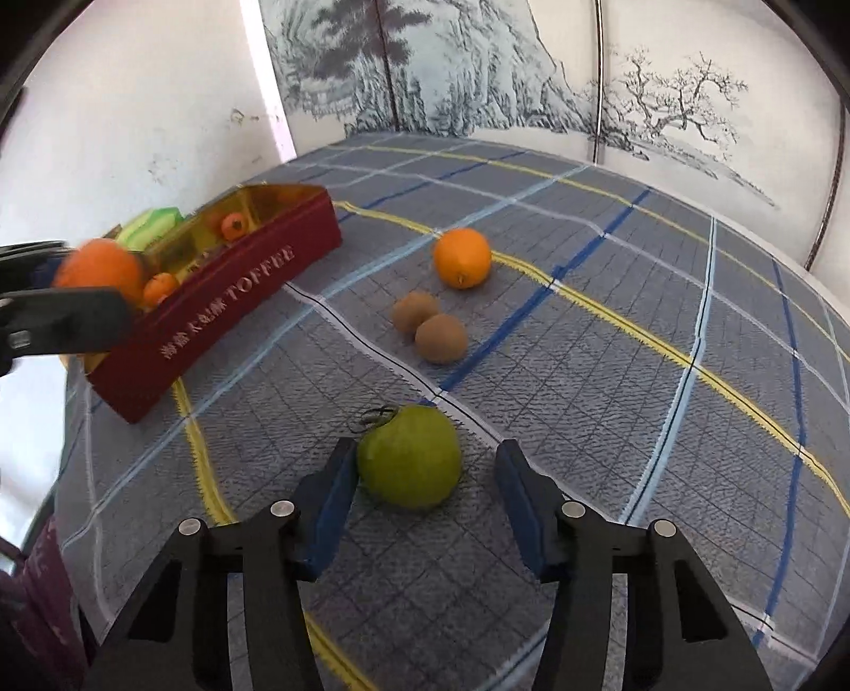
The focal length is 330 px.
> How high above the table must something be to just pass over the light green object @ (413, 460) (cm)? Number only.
3.1
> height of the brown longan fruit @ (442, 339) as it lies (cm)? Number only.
2.0
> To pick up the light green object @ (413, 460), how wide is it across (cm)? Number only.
3.7
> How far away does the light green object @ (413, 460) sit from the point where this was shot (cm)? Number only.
10.2
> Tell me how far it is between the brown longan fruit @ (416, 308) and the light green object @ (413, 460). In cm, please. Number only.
8.6
